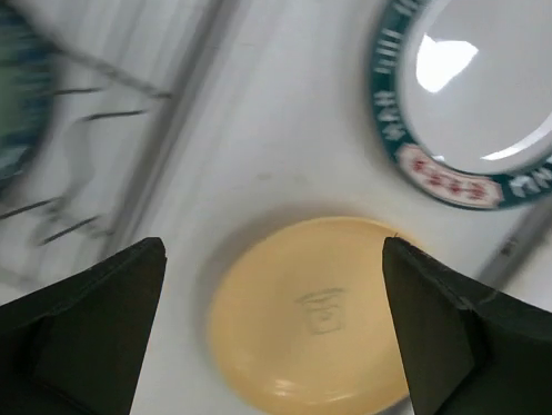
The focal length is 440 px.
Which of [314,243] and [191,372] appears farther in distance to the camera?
[191,372]

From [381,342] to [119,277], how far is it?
0.321 metres

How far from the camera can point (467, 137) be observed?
32.0cm

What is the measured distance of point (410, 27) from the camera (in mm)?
286

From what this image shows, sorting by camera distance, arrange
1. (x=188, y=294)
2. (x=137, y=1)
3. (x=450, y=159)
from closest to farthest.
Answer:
(x=137, y=1) < (x=450, y=159) < (x=188, y=294)

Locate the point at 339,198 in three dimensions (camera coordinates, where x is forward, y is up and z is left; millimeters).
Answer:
(344, 7, -50)

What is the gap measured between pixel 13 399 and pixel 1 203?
0.304 meters

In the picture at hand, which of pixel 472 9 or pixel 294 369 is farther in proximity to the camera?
pixel 294 369

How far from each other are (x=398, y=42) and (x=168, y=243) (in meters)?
0.226

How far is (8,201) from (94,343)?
0.279 meters

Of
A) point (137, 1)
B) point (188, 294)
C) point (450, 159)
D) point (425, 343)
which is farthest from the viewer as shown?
point (188, 294)

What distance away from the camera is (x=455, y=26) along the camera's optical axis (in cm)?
29.2

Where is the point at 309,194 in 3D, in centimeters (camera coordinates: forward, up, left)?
(34.1, 1.1, -2.6)

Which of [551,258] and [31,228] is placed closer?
[31,228]

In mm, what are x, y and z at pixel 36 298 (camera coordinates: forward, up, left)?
(95, -20, 52)

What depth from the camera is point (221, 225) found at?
34.5 cm

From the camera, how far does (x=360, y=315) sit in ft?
1.238

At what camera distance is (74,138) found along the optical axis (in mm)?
314

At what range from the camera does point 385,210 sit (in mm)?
350

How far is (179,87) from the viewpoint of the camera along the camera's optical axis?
30.7 cm

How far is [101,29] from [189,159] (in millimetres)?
105

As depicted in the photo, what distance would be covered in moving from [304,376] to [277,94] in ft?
0.807

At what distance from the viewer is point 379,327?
15.03 inches
